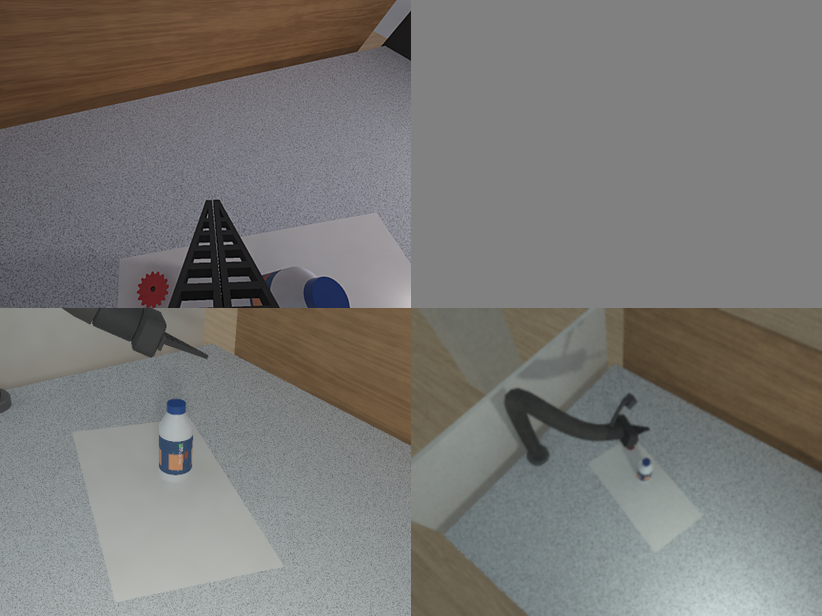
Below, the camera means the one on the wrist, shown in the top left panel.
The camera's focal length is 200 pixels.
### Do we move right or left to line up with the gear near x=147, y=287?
left

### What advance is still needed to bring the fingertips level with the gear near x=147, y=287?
around 1.7 cm

